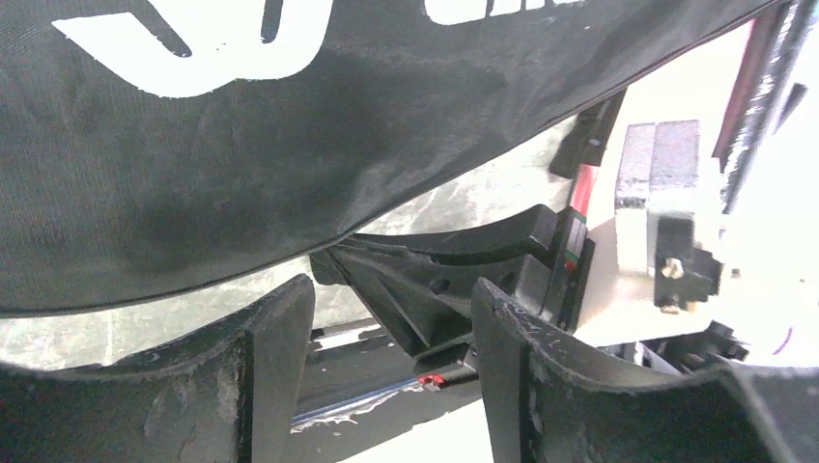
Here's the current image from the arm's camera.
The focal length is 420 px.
- Quick check: fingertips to the black cover at column 169, row 192, along the approach axis, how far?
- 29 mm
- can u tell if the black cover at column 169, row 192 is left or right of gripper
- left
